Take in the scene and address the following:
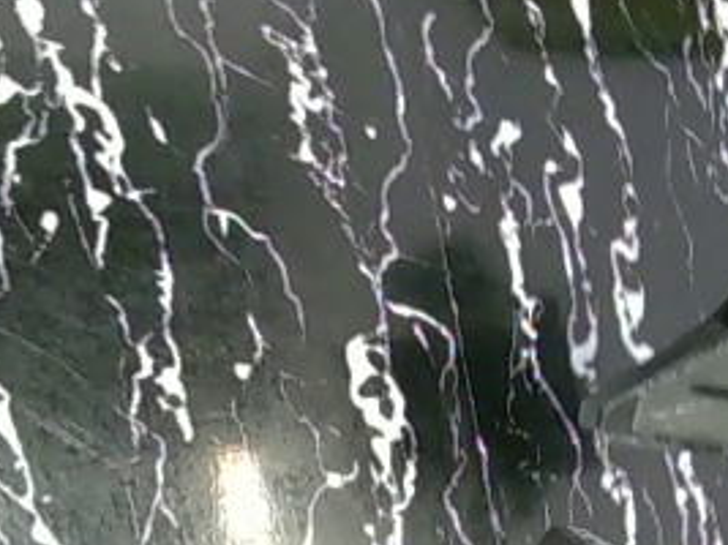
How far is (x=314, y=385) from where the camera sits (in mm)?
418

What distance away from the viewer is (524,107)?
0.529 metres

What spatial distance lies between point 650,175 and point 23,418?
36.3 centimetres

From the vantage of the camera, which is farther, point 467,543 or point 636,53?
point 636,53

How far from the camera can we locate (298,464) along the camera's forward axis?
0.405m

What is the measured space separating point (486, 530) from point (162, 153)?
0.684 feet

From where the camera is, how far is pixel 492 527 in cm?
45.8

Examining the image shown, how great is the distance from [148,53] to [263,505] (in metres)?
0.176

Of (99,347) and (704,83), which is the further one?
(704,83)

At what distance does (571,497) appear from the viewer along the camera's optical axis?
491 mm

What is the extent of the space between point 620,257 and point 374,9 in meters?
0.175

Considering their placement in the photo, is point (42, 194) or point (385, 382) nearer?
point (42, 194)

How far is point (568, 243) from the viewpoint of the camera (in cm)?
52.7

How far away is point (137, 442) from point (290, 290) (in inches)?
3.60

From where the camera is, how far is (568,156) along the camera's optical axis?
54.1 cm

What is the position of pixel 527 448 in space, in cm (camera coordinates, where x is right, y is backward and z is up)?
(7.3, -48.1, -7.9)

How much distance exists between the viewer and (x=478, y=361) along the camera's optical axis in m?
0.475

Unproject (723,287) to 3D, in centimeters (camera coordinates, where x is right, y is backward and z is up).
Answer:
(19.1, -59.7, -1.0)

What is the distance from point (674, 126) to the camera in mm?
600

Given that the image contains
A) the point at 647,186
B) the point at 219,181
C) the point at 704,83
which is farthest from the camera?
the point at 704,83

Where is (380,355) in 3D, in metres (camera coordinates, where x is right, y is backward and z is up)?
(0.006, -0.441, -0.035)

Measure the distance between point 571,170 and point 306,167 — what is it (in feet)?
0.520

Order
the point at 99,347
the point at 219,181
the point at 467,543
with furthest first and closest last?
1. the point at 467,543
2. the point at 219,181
3. the point at 99,347
